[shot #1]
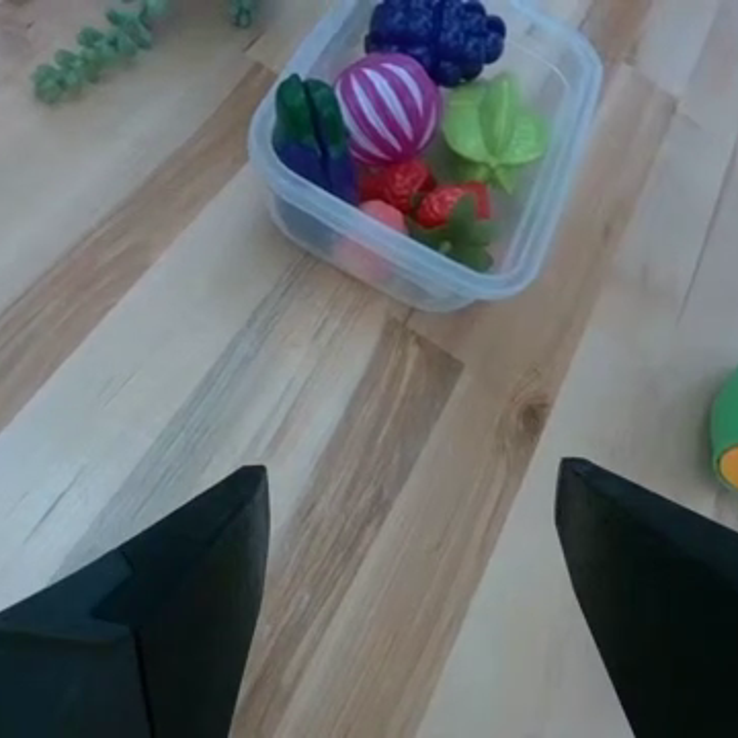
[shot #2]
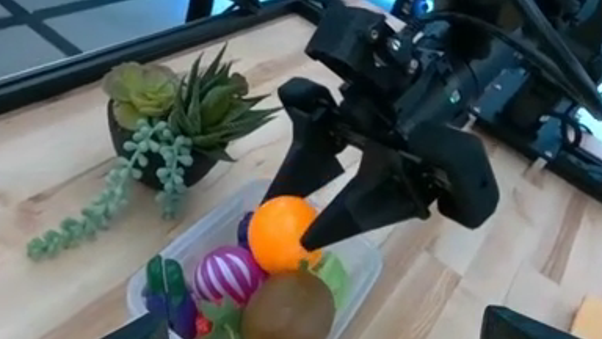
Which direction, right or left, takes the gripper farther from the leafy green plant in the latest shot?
right
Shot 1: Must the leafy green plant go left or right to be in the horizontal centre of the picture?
left
